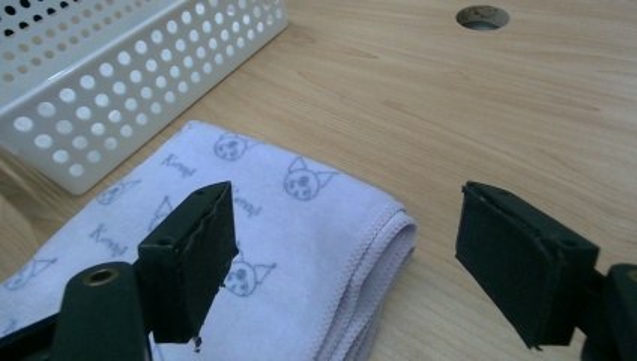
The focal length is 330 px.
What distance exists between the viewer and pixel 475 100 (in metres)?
0.255

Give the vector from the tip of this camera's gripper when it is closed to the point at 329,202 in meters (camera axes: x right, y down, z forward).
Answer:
(-0.003, 0.005, 0.058)

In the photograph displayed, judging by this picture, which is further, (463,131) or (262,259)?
(463,131)

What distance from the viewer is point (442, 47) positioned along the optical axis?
0.301 metres

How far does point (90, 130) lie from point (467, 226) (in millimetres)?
252

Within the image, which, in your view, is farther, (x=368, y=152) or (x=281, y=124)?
(x=281, y=124)

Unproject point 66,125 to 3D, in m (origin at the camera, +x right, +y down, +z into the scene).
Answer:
(-0.168, -0.036, 0.217)

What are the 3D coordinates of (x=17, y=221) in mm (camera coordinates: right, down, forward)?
(-224, 31, 241)

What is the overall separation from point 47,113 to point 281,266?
180 millimetres

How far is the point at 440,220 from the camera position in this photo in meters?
0.197

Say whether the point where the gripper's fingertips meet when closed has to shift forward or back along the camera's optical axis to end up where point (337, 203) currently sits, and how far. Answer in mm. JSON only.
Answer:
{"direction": "forward", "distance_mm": 55}

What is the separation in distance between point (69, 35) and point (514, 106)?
0.449m

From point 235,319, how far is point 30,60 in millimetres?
372

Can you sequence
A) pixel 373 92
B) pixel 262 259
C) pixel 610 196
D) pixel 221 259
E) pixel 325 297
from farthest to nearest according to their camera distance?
pixel 373 92 → pixel 610 196 → pixel 262 259 → pixel 325 297 → pixel 221 259

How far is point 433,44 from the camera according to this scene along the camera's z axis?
306mm

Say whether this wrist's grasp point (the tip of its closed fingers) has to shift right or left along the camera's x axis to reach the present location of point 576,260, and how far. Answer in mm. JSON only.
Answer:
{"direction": "right", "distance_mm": 41}

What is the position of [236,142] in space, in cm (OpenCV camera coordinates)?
(-5.0, -2.3, 20.0)

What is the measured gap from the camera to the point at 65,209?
0.242m

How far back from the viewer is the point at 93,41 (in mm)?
377

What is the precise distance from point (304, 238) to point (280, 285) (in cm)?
2.5

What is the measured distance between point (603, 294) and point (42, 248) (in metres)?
0.242

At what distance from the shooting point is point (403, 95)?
26.9 cm

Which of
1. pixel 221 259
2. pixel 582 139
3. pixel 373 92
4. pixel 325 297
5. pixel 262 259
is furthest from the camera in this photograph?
pixel 373 92

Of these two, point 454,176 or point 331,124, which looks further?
point 331,124

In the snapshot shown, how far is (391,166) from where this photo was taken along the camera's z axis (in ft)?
0.743

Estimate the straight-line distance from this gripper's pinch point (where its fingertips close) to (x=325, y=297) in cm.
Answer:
5.7

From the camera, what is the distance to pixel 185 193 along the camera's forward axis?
189 millimetres
